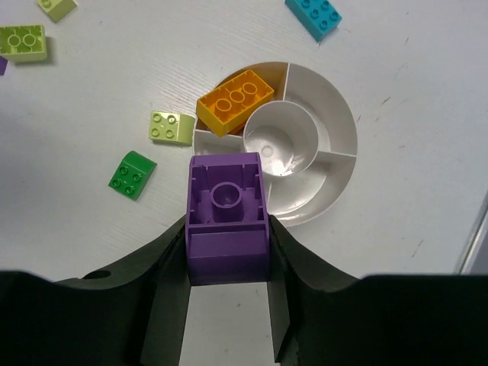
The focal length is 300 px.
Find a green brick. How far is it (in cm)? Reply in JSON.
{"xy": [130, 179], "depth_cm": 33.2}
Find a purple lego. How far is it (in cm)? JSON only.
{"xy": [227, 225], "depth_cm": 11.6}
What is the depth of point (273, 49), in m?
0.359
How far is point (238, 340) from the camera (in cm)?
35.6
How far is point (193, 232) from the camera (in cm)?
12.0
